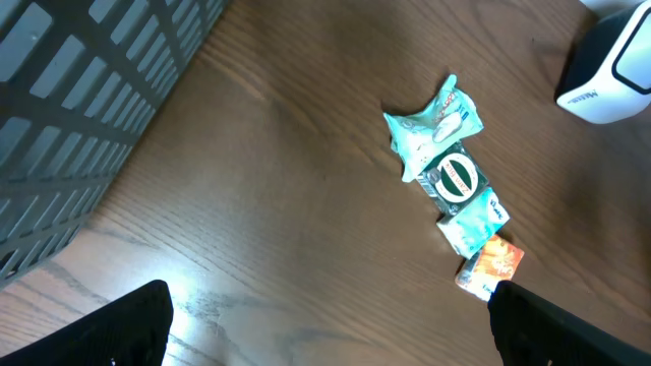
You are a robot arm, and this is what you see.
The remaining forward travel before the fingers are even with the round label at pixel (458,184) is 27 centimetres.
To be in line with the round label at pixel (458,184), the fingertips should slide 15 centimetres right.
Ignoring sideways offset, the orange packet at pixel (491,265) is ahead of the fingertips along the gripper's pointing direction by 23 centimetres.
The orange packet at pixel (491,265) lies to the gripper's right.
